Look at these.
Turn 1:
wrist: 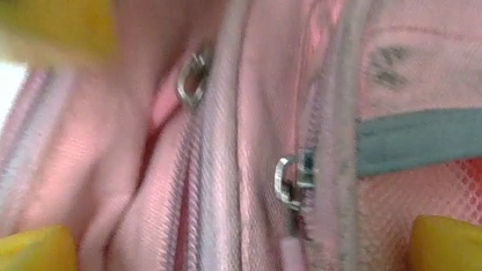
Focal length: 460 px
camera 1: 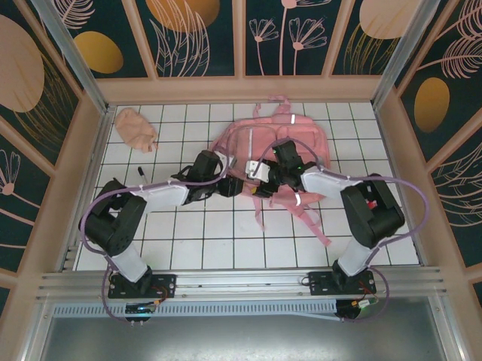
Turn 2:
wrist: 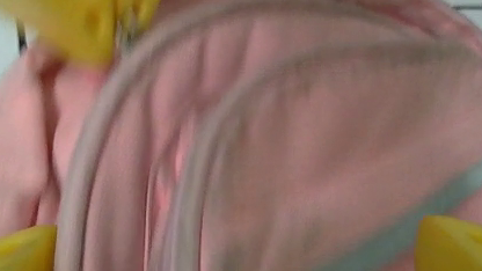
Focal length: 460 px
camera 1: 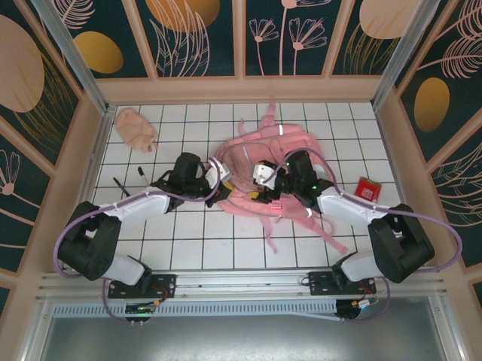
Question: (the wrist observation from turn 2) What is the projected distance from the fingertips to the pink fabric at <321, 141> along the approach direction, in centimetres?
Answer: 7.6cm

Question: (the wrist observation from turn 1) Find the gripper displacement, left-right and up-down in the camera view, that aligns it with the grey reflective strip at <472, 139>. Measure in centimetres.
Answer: right 5.3cm; up 1.4cm

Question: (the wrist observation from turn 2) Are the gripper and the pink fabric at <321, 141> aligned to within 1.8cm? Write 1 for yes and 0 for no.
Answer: 0

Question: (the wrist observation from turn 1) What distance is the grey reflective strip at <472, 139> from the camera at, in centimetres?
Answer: 10.2cm

